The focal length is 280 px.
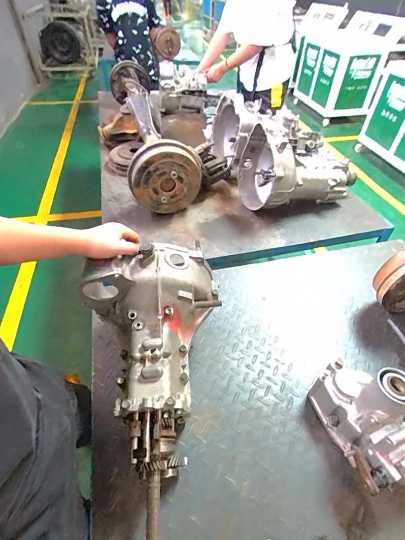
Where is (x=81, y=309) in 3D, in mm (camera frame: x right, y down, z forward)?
(-729, 236, 1702)

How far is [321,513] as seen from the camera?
50.6cm

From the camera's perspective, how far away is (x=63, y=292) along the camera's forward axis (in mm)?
1750

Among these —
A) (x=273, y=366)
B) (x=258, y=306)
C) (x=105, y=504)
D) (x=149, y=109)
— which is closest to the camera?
(x=105, y=504)

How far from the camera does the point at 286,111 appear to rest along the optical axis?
129.6cm

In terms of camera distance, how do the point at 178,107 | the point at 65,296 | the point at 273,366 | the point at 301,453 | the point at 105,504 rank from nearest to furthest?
1. the point at 105,504
2. the point at 301,453
3. the point at 273,366
4. the point at 65,296
5. the point at 178,107

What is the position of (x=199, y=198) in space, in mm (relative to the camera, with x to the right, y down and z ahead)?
(-14, -315, 1250)

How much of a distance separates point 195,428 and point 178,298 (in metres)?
0.286

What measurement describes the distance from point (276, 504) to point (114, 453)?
1.039ft

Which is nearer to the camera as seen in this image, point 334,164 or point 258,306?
point 258,306

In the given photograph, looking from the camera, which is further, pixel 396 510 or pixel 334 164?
pixel 334 164

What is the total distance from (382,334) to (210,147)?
93.6cm

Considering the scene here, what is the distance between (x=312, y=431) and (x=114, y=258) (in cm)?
54.7

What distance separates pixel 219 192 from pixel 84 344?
1137 mm

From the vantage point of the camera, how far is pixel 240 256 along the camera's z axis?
3.262 feet

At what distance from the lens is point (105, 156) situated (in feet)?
4.691

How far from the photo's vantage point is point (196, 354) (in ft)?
2.333

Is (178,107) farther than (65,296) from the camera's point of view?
Yes

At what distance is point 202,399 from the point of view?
63.7 cm

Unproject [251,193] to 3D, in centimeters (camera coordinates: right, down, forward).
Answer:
(21.2, -33.2, 122.3)

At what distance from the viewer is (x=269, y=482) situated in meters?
0.538

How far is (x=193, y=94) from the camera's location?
1.891 metres

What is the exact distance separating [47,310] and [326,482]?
1611 mm
